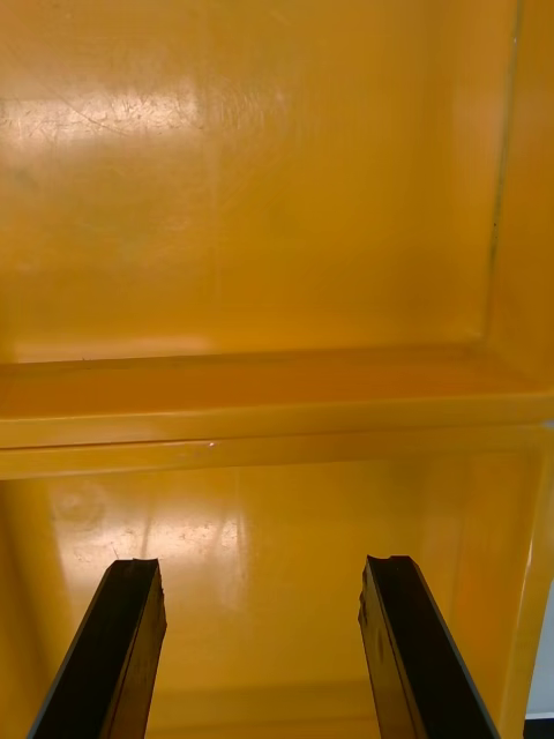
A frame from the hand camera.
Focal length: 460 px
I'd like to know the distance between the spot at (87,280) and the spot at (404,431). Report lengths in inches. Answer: 7.1
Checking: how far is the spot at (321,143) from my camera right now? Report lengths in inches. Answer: 9.0
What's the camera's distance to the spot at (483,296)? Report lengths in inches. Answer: 10.0
